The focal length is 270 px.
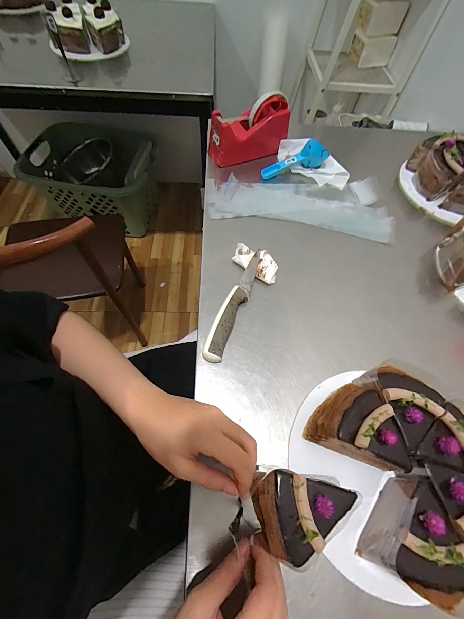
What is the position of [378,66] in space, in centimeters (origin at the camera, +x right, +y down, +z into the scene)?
(54.7, -90.8, 99.3)

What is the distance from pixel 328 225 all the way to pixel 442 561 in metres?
0.446

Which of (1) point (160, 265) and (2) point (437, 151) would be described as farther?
(1) point (160, 265)

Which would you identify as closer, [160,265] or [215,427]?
[215,427]

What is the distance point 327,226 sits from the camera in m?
0.480

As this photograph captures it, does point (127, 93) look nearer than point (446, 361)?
No

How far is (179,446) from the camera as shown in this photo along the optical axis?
0.240m

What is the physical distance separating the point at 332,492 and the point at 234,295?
0.246m

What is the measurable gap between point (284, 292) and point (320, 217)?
18.1 centimetres

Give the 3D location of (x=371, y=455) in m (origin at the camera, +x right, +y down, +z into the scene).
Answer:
(0.141, 0.148, 0.268)

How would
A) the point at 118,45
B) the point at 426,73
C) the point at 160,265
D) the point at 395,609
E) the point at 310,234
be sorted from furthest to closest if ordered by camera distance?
the point at 160,265
the point at 426,73
the point at 118,45
the point at 310,234
the point at 395,609

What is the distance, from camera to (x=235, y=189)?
0.498 meters

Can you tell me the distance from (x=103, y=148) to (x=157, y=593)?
1.561 meters

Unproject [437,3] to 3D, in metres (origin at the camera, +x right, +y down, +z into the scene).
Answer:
(0.593, -0.882, 0.766)

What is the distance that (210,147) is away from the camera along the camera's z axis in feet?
1.716

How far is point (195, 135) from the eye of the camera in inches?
44.71

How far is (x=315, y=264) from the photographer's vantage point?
0.430 m

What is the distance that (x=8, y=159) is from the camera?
4.747 ft

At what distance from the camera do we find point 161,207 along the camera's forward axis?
1.487m

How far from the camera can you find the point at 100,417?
44.2 cm

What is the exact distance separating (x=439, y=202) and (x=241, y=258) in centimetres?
41.9

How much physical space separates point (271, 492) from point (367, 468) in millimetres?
130

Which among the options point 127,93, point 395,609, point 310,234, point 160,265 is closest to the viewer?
point 395,609
